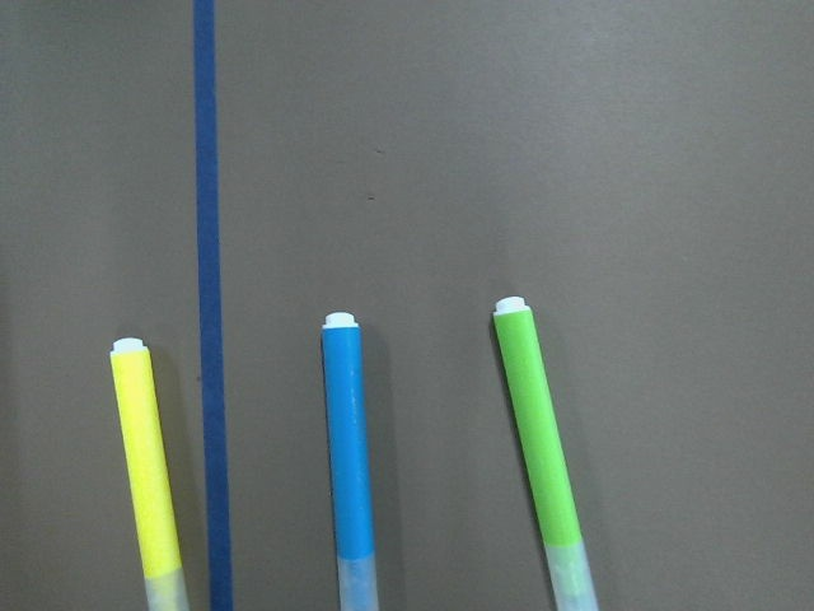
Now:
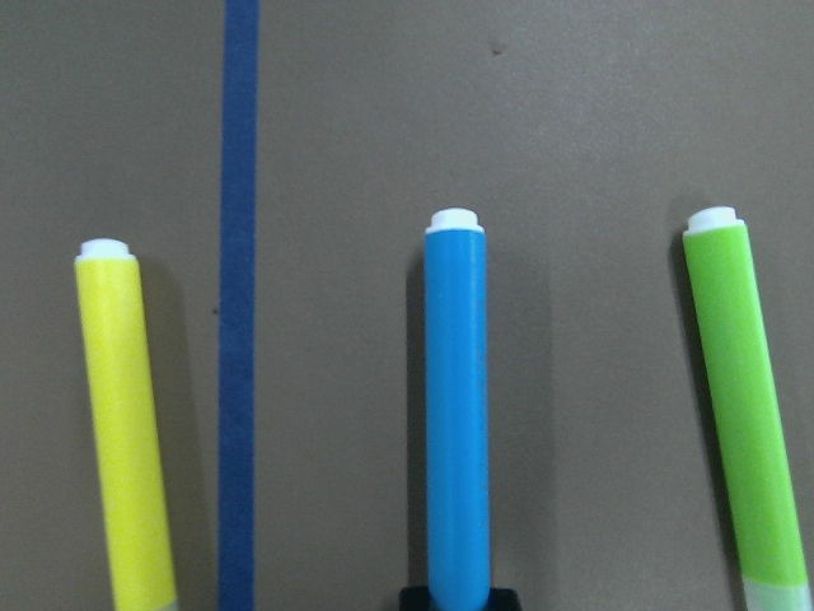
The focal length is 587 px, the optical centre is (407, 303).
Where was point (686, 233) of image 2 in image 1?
[495, 314]
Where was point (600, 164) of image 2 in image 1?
[442, 268]
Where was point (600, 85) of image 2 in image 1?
[441, 215]
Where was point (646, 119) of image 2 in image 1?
[472, 236]
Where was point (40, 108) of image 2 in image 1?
[82, 251]
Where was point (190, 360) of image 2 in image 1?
[184, 410]
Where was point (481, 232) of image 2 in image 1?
[357, 327]
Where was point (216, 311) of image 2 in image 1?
[199, 378]
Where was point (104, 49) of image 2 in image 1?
[121, 210]
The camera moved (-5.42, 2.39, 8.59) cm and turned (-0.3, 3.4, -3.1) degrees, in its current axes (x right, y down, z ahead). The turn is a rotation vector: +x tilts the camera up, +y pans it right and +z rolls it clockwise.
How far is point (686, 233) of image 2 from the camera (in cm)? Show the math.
In image 1: (495, 314)
Lens distortion: small
Corrected for the turn = (495, 314) rotated by (0.3, -3.4, 3.1) degrees = (459, 315)
Shift in x = 459 − 686 = -227 px
Pixels from centre = 459 − 407 = 52 px
Depth = (focal length × move right − pixels from centre × move ahead) / shift = (587 × (-5.42) − 52 × 8.59) / (-227) = (-3181.54 − 446.68) / (-227) = -3628.22 / (-227) = 16.0 cm
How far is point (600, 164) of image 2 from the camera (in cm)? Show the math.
In image 1: (442, 268)
Lens distortion: small
Corrected for the turn = (442, 268) rotated by (0.3, -3.4, 3.1) degrees = (409, 266)
Shift in x = 409 − 600 = -191 px
Pixels from centre = 409 − 407 = 2 px
Depth = (focal length × move right − pixels from centre × move ahead) / shift = (587 × (-5.42) − 2 × 8.59) / (-191) = (-3181.54 − 17.18) / (-191) = -3198.72 / (-191) = 16.7 cm
